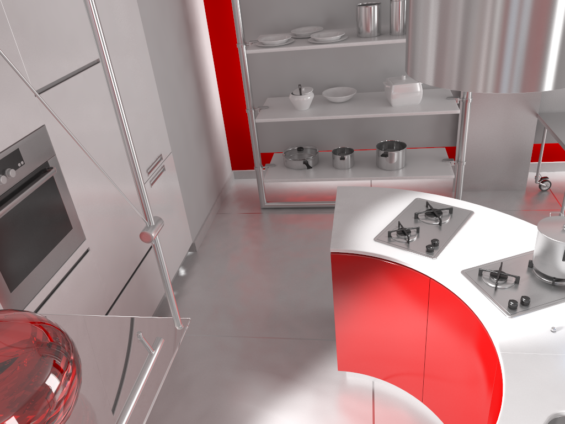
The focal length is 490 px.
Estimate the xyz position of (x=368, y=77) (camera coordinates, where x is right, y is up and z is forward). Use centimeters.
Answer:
(70, 109, 398)

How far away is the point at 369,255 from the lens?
216 centimetres

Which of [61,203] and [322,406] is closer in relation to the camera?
[61,203]

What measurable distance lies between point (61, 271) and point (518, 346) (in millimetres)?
1889

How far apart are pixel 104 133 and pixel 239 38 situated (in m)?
1.50

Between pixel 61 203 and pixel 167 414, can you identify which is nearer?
pixel 61 203

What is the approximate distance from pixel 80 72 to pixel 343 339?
185cm

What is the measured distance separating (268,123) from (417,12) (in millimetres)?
2815

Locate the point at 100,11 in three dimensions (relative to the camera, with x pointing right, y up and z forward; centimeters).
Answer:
(-95, 105, 257)

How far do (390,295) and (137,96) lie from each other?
1.89 metres

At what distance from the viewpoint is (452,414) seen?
2158 mm

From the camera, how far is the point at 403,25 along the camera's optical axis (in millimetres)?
3321

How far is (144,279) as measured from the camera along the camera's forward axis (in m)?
3.03

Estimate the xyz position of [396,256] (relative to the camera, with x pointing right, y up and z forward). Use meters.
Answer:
(0.49, -0.19, 2.10)

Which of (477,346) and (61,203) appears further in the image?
(61,203)

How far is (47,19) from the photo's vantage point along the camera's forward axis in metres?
2.14

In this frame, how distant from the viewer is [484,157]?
410 cm

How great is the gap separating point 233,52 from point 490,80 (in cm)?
323

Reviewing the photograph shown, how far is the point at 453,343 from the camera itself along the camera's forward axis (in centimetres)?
199

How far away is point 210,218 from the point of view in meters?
4.22

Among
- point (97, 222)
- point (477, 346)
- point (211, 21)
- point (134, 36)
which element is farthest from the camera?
point (211, 21)

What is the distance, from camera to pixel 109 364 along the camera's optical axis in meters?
0.70

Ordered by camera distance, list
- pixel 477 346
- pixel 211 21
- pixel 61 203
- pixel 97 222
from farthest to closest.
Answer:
pixel 211 21 > pixel 97 222 > pixel 61 203 > pixel 477 346
